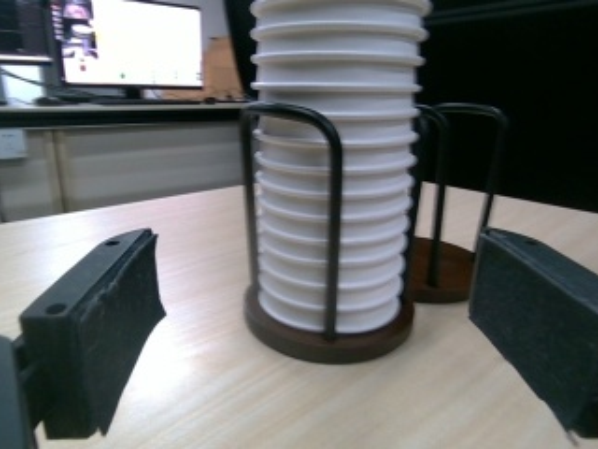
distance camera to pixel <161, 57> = 171.3 centimetres
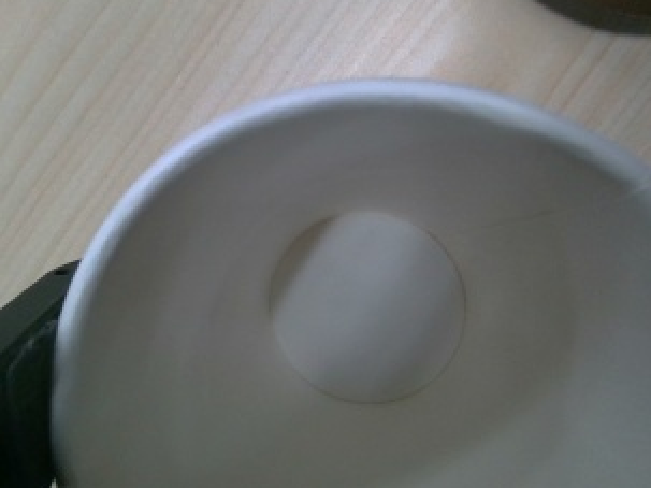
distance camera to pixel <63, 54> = 15.0 centimetres
